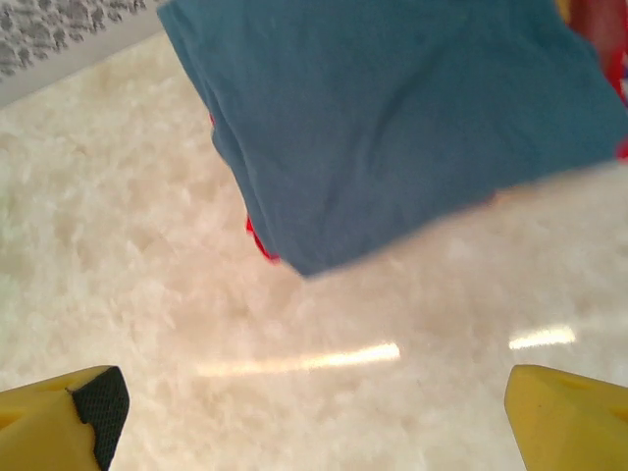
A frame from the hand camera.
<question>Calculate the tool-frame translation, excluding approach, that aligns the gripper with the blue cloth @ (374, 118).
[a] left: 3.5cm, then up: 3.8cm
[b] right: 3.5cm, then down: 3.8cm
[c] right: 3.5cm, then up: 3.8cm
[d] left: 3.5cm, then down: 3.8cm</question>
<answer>c</answer>
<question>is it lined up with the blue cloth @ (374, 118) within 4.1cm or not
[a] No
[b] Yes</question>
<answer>a</answer>
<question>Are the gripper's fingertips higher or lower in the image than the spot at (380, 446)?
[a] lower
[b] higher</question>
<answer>b</answer>
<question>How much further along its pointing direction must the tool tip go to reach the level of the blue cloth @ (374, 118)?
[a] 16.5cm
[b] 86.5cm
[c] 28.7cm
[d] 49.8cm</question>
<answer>a</answer>
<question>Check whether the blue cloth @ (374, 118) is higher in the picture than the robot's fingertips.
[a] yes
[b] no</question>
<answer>a</answer>
